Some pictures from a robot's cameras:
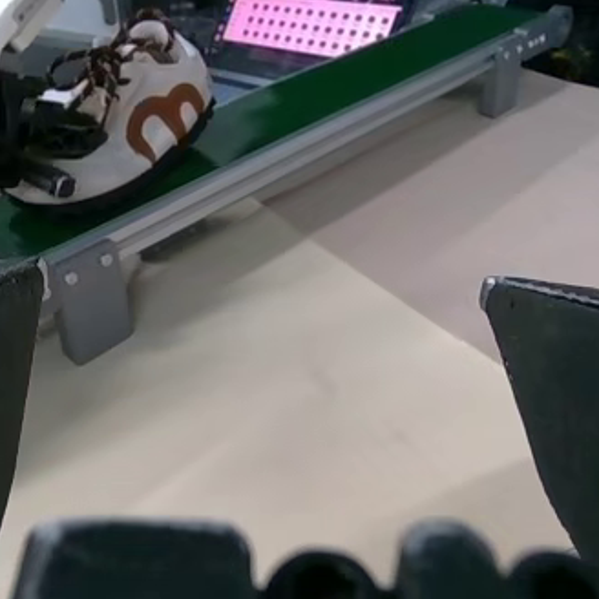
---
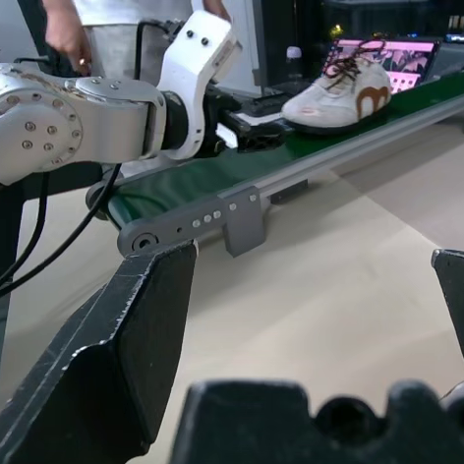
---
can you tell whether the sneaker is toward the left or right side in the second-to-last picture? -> left
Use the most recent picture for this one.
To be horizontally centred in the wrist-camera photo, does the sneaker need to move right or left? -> left
